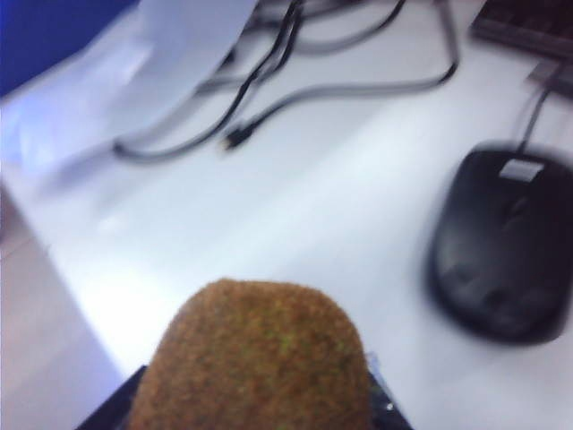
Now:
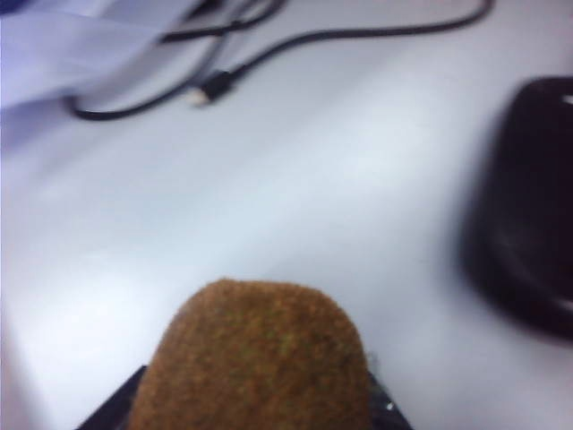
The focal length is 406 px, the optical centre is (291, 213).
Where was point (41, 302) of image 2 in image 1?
[112, 313]
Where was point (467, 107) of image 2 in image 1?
[435, 162]
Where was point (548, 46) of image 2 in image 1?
[501, 109]
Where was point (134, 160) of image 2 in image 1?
[175, 199]
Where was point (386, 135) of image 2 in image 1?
[372, 183]
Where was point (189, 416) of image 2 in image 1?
on the gripper
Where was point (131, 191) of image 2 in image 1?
[174, 224]
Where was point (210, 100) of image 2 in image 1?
[233, 148]
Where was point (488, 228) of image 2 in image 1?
[436, 270]
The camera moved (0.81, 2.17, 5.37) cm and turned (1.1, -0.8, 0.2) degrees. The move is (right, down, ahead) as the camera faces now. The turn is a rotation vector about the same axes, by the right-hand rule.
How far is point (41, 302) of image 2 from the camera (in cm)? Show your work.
In image 1: (112, 313)
Lens distortion: small
With the camera's turn undone = (112, 313) rotated by (-1.1, 0.8, -0.2) degrees = (118, 321)
Shift in x = 118 - 41 = 77 px
Pixels from centre = 118 - 291 = -173 px
Depth = (focal length * move right - pixels from centre * move ahead) / shift = (406 * 0.81 - (-173) * 5.37) / 77 = (328.86 - (-929.01)) / 77 = 1257.87 / 77 = 16.3 cm
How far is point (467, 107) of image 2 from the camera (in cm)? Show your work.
In image 1: (435, 162)
Lens distortion: small
With the camera's turn undone = (435, 162) rotated by (-1.1, 0.8, -0.2) degrees = (441, 169)
Shift in y = 169 - 107 = 62 px
Pixels from centre = 169 - 213 = -44 px
Depth = (focal length * move down - pixels from centre * move ahead) / shift = (406 * 2.17 - (-44) * 5.37) / 62 = (881.02 - (-236.28)) / 62 = 1117.3 / 62 = 18.0 cm
